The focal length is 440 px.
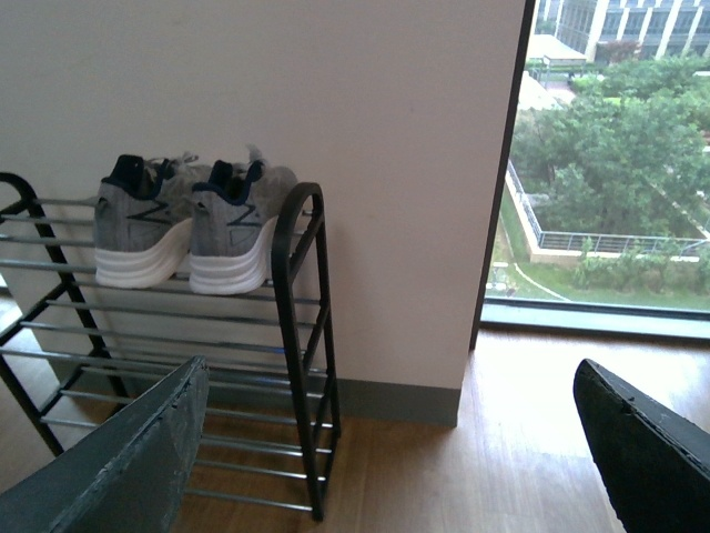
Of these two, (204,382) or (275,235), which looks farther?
(275,235)

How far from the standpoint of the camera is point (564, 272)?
3.649 feet

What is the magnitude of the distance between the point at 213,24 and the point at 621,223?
3.154ft

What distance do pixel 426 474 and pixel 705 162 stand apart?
85.8cm

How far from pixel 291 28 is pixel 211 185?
0.201 metres

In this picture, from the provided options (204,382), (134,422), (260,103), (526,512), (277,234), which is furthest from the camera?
(526,512)

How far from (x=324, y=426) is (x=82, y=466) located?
2.901ft

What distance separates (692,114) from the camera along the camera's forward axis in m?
0.860

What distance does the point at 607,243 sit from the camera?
3.464 feet

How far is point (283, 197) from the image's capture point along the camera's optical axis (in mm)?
484

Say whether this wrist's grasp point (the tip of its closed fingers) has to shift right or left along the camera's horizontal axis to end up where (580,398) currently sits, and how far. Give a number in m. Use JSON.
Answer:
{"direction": "right", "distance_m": 0.042}

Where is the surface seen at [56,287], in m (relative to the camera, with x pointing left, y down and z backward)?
(0.507, 0.026, -0.743)

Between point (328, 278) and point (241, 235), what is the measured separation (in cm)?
19.8

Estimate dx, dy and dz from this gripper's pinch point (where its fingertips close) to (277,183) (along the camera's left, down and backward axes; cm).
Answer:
(9.1, -11.7, -37.6)

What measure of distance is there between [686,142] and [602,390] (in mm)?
1062

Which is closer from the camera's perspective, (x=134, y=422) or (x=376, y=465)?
(x=134, y=422)

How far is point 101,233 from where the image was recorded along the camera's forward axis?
1.438 feet

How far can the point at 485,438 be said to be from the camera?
34.92 inches

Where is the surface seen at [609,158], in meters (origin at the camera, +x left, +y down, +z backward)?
(-0.541, -0.241, -0.930)

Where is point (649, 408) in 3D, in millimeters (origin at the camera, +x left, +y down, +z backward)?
(-54, 25, -80)

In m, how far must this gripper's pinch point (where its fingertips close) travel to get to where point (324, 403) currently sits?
0.706

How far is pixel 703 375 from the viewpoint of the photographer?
1.010 metres

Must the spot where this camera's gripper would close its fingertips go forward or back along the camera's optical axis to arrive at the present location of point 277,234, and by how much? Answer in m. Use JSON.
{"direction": "forward", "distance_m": 0.310}

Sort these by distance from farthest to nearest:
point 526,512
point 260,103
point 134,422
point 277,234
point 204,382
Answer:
point 526,512, point 260,103, point 277,234, point 204,382, point 134,422

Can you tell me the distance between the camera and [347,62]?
0.482 meters

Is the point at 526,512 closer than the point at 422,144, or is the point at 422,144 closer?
the point at 422,144

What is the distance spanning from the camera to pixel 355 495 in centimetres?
79.3
